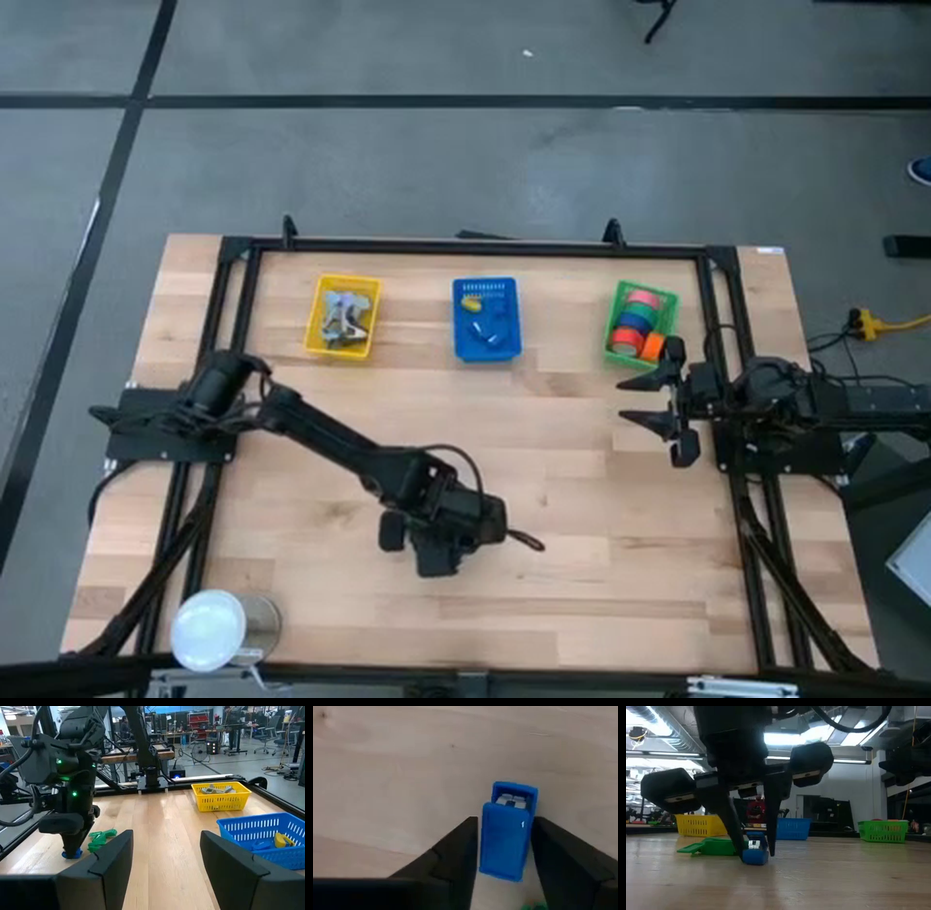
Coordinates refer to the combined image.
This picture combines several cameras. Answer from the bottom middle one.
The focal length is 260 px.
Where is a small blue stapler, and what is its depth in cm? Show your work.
Pixel: (507, 828)
Opposite edges: (495, 877), (514, 783)
Size in the image = sqrt((514 - 495)^2 + (877 - 783)^2) = 96 px
True size: about 3.7 cm
Depth = focal length * true size / size in the image = 260 * 3.7 / 96 = 10.0 cm
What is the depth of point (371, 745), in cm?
12.1
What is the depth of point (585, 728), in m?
0.098
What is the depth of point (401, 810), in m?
0.119
